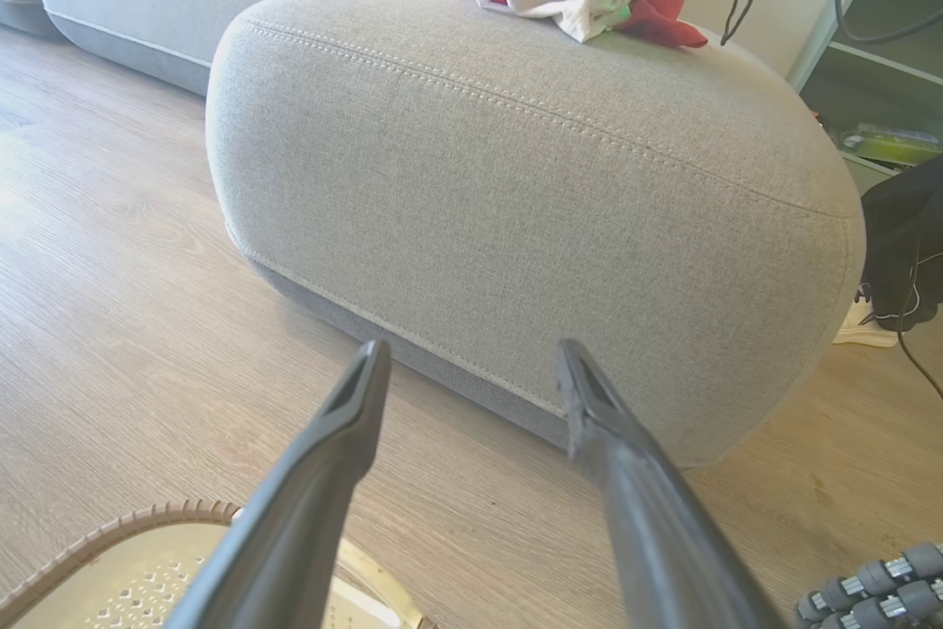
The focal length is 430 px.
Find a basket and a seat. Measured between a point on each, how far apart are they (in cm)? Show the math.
Basket: at (130, 523), depth ~ 21.5 cm
Seat: at (496, 219), depth ~ 30.3 cm
Difference in the image plane ~ 25.8 cm
Depth difference = 30.3 - 21.5 = 8.8 cm
Distance = sqrt(difference in the image plane**2 + depth difference**2) = sqrt(25.8**2 + 8.8**2) = 27.3 cm
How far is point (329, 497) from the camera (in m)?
0.069
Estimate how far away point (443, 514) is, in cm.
40.3
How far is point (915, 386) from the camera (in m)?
0.727
